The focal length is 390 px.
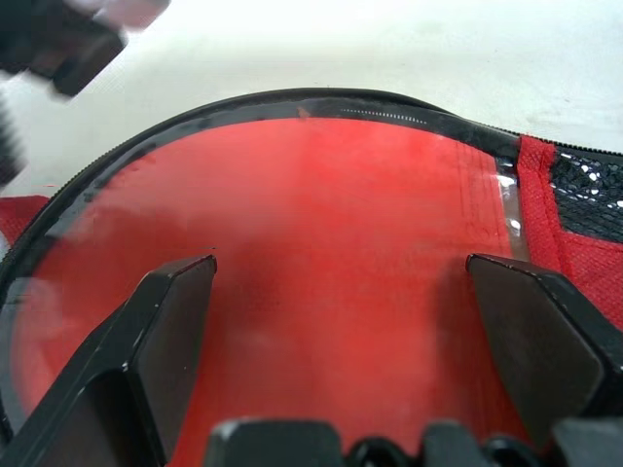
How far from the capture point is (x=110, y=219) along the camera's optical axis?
13.1 centimetres

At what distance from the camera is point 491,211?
0.115 meters

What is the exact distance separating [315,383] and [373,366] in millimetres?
14

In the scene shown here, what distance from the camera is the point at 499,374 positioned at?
0.086 metres

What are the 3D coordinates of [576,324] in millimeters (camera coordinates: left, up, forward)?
(-45, -15, 64)

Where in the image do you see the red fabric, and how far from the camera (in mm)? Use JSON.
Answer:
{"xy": [332, 224], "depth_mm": 119}

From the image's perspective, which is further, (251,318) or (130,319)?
(251,318)

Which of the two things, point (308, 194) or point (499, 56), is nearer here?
point (308, 194)

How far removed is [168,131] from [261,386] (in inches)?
4.53

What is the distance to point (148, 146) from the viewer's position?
0.152m

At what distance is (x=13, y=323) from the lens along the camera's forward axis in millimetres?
107

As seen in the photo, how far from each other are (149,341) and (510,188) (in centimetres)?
11.0

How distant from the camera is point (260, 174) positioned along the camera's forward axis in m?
0.138

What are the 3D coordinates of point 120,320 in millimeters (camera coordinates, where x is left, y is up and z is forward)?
(33, -14, 65)

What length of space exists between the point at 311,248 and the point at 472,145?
6.8cm

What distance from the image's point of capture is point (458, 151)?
0.130 m

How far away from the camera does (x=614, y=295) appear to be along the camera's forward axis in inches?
3.67

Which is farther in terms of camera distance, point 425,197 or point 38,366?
point 425,197
